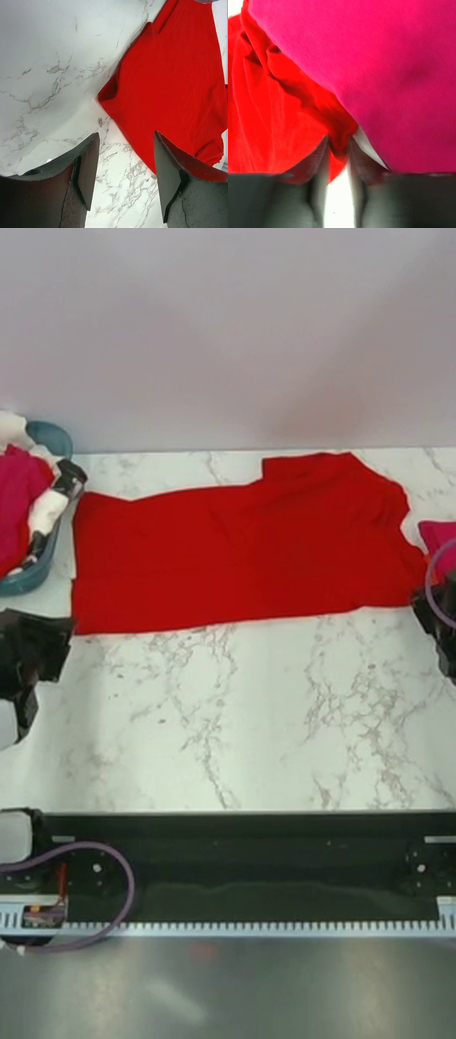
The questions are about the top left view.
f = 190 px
Along the gripper's axis, how far is the red shirt seen at x=177, y=86 ahead of the jaws? Answer in a sentence.
Ignoring sideways offset, the red shirt seen at x=177, y=86 is ahead of the fingertips along the approach axis by 154 millimetres.
Where is the red shirt seen at x=177, y=86 left-right relative to the gripper fingers, and how far? Answer in a sentence.
With respect to the gripper tips, the lateral displacement of the red shirt seen at x=177, y=86 is 85 millimetres right.
